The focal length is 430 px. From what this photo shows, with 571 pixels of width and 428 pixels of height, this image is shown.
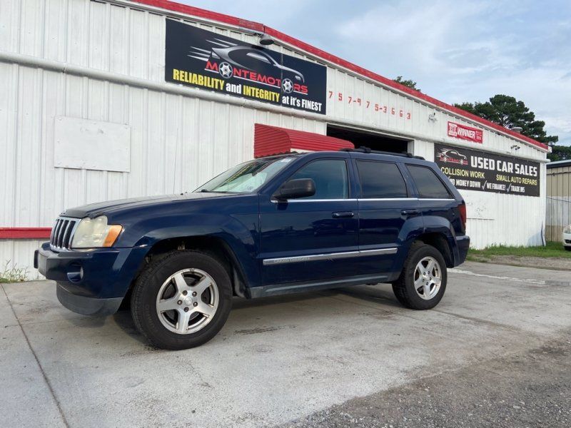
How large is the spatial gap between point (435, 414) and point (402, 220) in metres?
2.71

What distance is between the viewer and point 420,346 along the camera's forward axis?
4004 millimetres

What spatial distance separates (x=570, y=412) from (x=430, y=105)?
12.2 m

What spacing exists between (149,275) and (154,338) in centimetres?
52

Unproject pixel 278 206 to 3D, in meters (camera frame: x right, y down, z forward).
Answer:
(-0.07, -0.07, 4.20)

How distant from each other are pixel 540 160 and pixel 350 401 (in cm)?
1836

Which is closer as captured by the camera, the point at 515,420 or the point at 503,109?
the point at 515,420

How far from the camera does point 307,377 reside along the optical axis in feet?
10.6

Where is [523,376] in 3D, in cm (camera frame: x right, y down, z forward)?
(185, 127, 337)

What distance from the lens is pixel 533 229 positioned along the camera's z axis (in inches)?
682

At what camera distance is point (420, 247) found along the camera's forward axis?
209 inches

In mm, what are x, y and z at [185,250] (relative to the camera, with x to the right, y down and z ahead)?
(-887, 319, 3830)

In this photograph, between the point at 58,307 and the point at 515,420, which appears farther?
the point at 58,307

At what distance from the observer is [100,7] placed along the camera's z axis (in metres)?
7.59

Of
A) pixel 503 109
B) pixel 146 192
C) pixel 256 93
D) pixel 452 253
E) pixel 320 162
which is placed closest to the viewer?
pixel 320 162

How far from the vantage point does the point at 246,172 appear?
4.93m

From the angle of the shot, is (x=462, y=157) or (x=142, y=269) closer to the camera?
(x=142, y=269)

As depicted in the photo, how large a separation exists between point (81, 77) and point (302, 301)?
5404 mm

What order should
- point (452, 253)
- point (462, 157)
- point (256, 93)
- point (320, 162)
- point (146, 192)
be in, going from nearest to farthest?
point (320, 162)
point (452, 253)
point (146, 192)
point (256, 93)
point (462, 157)

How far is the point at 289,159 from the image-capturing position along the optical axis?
4.62 m

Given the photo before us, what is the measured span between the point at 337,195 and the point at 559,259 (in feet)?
34.7

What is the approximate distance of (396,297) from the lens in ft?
17.9

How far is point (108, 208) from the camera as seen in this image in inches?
146
